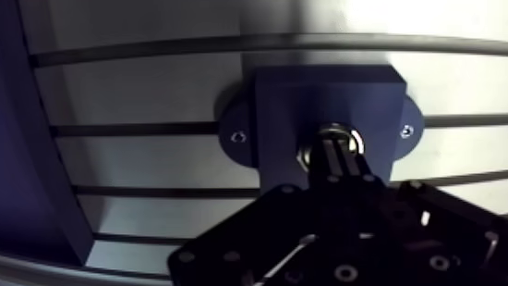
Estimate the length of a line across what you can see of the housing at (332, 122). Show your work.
Actual span ≈ 11.7 cm
Edges: (218, 133), (422, 115)
Span in the image = √((422 − 218)² + (133 − 115)²) = 205 px
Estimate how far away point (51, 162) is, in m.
0.20
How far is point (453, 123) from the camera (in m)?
0.21
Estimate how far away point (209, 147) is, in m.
0.21
